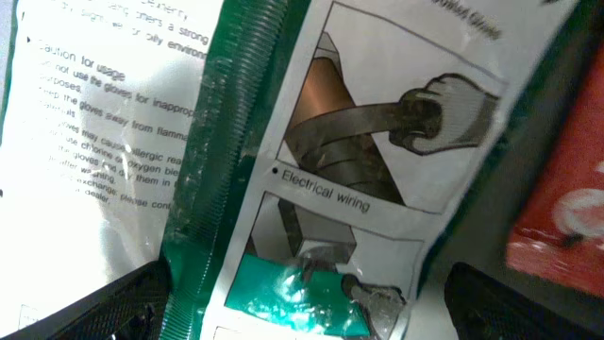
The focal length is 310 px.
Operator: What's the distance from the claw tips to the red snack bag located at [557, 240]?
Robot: roughly 7.5 centimetres
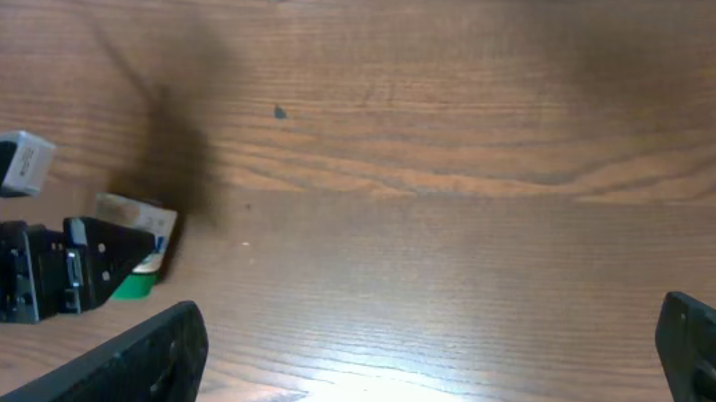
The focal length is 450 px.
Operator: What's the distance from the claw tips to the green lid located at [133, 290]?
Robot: roughly 39.7 centimetres
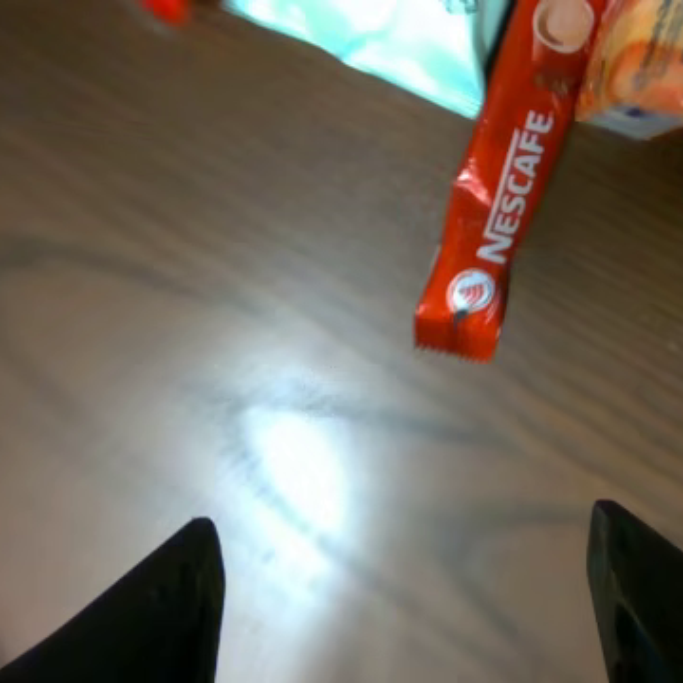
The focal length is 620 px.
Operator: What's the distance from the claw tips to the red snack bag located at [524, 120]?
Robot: roughly 14.0 centimetres
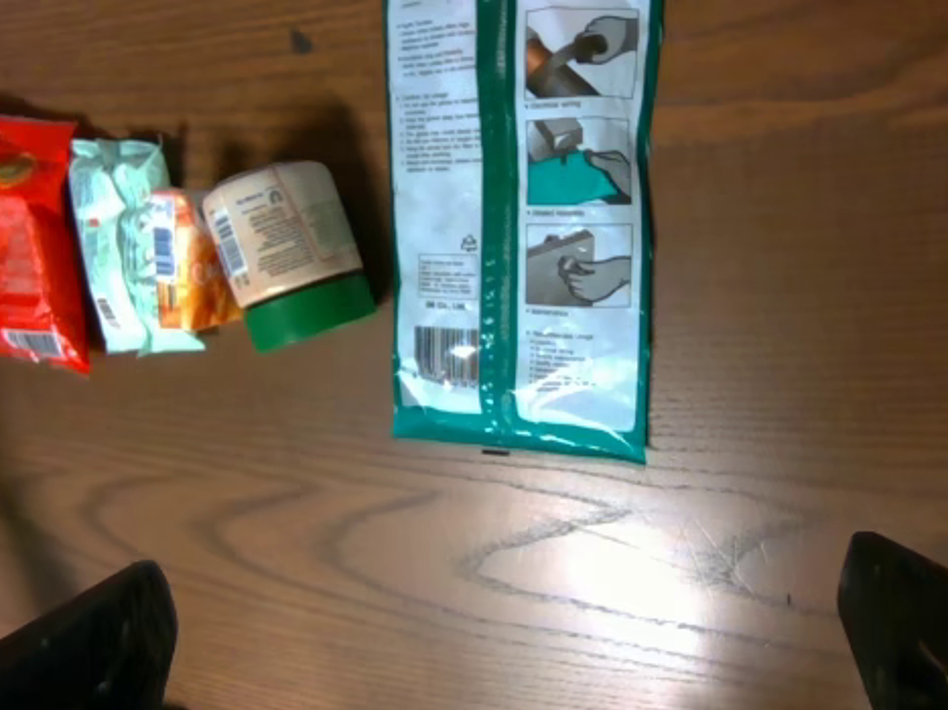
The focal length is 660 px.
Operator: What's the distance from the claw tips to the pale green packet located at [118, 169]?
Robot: roughly 38.4 centimetres
